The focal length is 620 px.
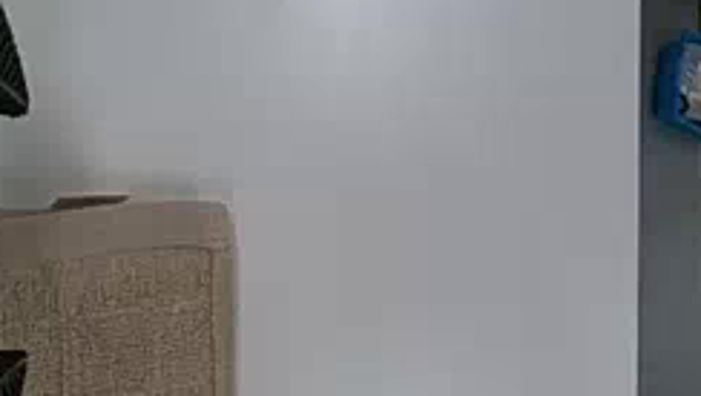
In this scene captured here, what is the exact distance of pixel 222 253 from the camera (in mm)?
241

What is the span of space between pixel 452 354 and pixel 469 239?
56mm

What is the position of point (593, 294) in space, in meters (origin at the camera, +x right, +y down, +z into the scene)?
(0.132, 0.054, 0.363)

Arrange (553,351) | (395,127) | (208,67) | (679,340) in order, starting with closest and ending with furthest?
(208,67), (395,127), (553,351), (679,340)

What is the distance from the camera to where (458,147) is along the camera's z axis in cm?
30.9

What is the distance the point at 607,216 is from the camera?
1.210ft

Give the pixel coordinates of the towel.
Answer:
(133,363)

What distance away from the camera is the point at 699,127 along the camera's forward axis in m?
1.82

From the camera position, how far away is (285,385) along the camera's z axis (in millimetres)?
259

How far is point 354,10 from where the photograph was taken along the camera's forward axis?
0.28 m

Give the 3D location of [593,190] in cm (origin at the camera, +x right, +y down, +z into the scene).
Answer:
(13.0, -0.3, 36.2)

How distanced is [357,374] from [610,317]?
16.9 centimetres

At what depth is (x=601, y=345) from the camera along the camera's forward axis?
0.37 meters

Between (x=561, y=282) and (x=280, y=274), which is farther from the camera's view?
(x=561, y=282)

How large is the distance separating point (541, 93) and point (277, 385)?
0.20 m

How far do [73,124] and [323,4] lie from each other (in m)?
0.12

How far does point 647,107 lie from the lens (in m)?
1.82

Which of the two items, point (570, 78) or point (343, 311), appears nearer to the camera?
point (343, 311)
